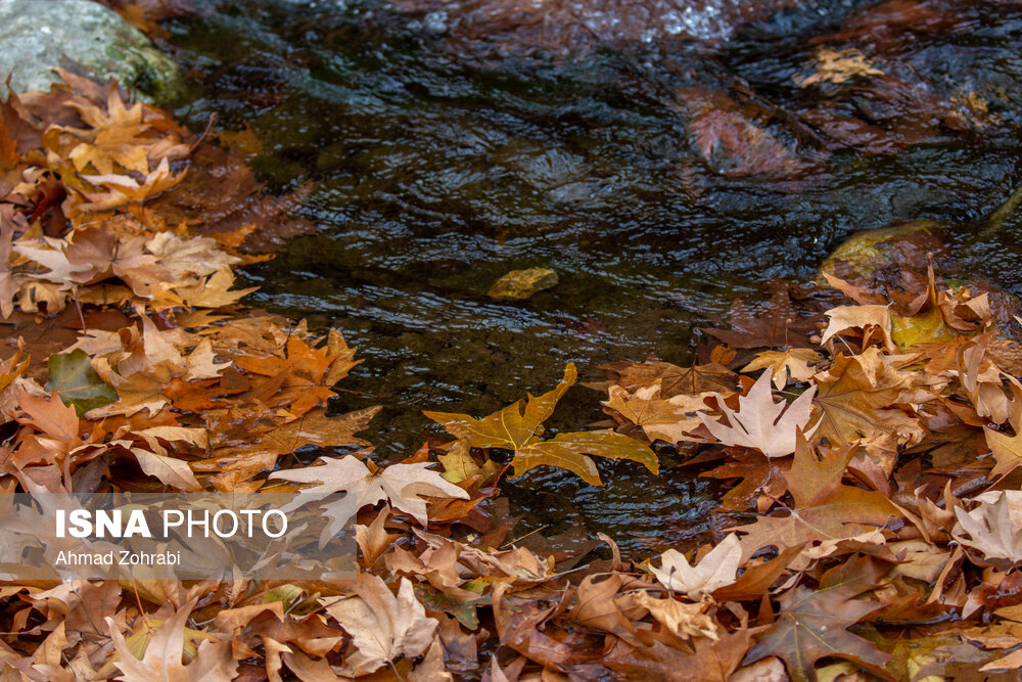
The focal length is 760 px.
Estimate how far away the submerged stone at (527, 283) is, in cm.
293.0
